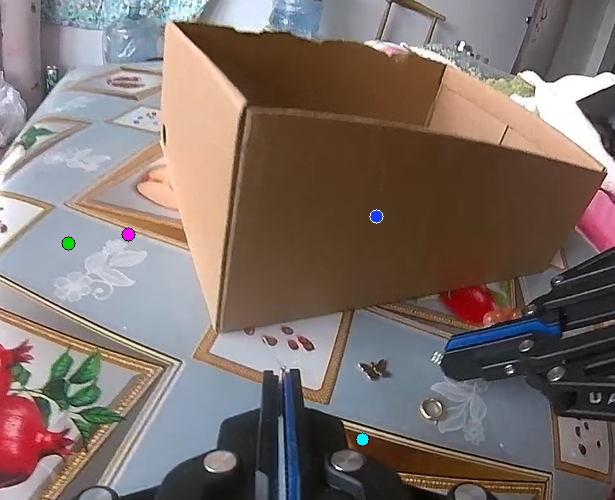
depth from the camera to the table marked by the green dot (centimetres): 20.4
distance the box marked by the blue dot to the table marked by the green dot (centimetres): 17.5
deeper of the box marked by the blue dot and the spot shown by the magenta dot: spot shown by the magenta dot
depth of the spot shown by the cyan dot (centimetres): 15.7
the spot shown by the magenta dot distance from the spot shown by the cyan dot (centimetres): 17.6
